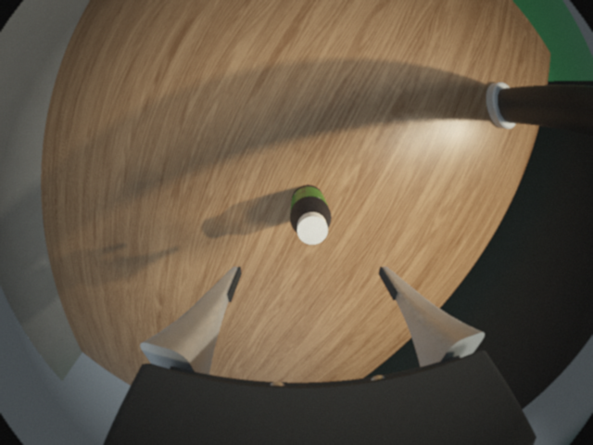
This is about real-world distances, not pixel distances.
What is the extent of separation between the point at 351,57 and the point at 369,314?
45.7cm

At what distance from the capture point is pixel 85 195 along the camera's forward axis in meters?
0.312

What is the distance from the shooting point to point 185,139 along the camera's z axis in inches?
11.21

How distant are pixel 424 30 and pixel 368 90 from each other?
169mm

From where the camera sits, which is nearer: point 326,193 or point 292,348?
point 326,193

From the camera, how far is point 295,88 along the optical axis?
261 millimetres

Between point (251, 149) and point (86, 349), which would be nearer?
point (251, 149)

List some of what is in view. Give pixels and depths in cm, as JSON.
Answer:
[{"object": "bottle", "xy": [309, 214], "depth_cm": 21.6}]

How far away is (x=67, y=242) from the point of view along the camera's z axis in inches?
14.06

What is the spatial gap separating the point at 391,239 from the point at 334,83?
0.848ft

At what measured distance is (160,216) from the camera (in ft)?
1.082

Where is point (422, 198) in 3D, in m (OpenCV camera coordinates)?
(0.205, -0.039, 0.316)

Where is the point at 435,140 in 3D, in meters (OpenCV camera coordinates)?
(0.218, -0.129, 0.281)

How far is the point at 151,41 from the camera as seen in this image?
8.54 inches

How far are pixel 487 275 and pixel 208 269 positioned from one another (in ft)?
2.151

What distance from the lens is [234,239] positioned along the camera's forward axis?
1.127 ft

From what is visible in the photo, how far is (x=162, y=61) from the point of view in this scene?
235mm

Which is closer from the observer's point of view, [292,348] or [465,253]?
[465,253]
